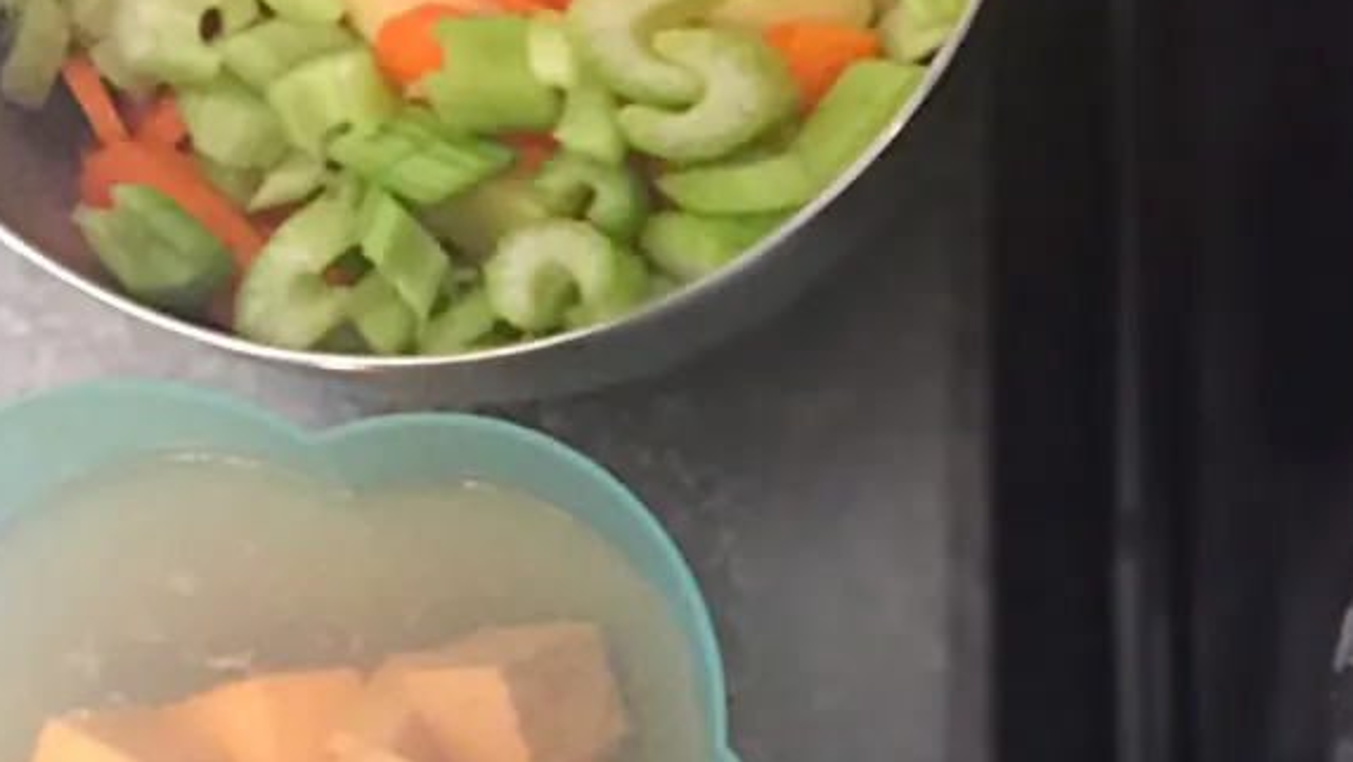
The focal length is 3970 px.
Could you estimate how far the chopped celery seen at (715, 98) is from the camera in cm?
Around 73.5 centimeters.
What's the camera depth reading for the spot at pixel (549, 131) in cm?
Around 75.1 centimeters.
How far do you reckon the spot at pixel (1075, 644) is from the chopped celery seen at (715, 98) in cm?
Around 12.5 centimeters.
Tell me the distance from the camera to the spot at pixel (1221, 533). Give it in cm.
Around 75.9 centimeters.
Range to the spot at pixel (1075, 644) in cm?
Around 76.2 centimeters.
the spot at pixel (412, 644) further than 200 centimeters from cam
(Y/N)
N.
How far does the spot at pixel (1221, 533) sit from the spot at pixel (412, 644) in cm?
Around 15.5 centimeters.
